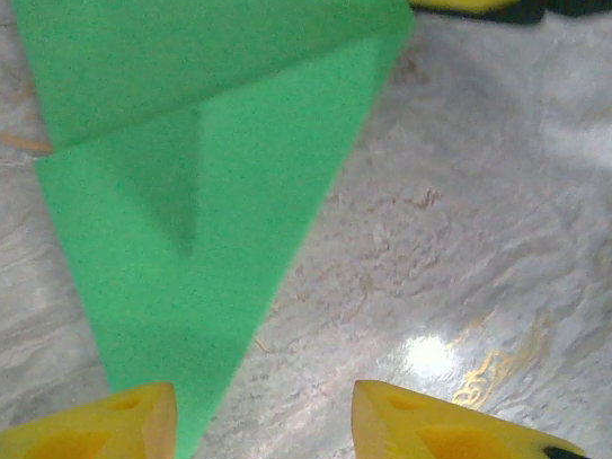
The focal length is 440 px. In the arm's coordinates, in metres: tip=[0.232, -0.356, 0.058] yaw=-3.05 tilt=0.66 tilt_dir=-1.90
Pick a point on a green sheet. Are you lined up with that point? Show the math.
Green sheet: at (207, 94)
Going straight down, the gripper lands at: (227, 381)
Error right in the picture ~ -0.009 m
Error up in the picture ~ 0.078 m
Picture right, in the arm's axes = (cos(yaw), sin(yaw)) = (cos(-3.05), sin(-3.05)) = (-0.996, -0.091)
Picture up, in the arm's axes = (-sin(yaw), cos(yaw)) = (0.091, -0.996)
Move = error right * picture right + error up * picture up = -0.009 * (-0.996, -0.091) + 0.078 * (0.091, -0.996) = (0.016, -0.077) m
New position = tip + move = (0.232, -0.356) + (0.016, -0.077) = (0.248, -0.433) m
Distance to move = sqrt(0.016**2 + (-0.077)**2) = 0.079 m
Lined up (within 0.02 m)? 0.079 >= 0.02, so no
